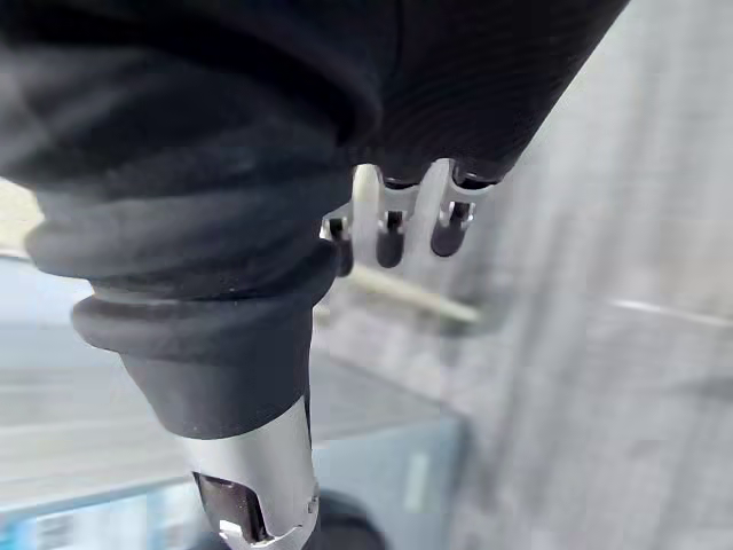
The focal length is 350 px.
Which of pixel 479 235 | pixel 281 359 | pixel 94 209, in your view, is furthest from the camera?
pixel 479 235

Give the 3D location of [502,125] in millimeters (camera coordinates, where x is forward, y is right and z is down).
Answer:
(79, 33, -37)

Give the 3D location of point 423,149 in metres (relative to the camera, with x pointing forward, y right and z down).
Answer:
(0.083, 0.016, -0.033)

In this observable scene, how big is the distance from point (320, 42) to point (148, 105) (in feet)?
0.082

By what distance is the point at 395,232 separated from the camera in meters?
0.189

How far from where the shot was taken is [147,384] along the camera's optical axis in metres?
0.069

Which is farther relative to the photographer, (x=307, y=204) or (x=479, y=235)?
(x=479, y=235)

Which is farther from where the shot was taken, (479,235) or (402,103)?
(479,235)

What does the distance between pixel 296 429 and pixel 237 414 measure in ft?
0.058

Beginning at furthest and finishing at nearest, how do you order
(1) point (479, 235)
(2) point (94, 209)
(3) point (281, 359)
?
(1) point (479, 235), (3) point (281, 359), (2) point (94, 209)

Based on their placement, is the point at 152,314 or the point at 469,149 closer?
the point at 152,314

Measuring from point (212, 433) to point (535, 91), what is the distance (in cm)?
10.0

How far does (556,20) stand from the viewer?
0.061 m

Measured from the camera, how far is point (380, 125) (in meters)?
0.074

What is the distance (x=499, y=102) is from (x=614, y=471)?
0.626m

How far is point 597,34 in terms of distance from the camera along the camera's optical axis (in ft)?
0.220

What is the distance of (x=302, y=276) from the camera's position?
6.9cm

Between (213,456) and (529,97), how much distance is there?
105 millimetres

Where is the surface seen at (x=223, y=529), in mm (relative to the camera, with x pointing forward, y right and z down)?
(89, -35, 62)

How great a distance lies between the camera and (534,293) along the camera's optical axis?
574mm

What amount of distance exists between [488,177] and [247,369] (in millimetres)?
91

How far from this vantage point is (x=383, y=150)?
0.083 m

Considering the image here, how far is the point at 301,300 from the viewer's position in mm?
69
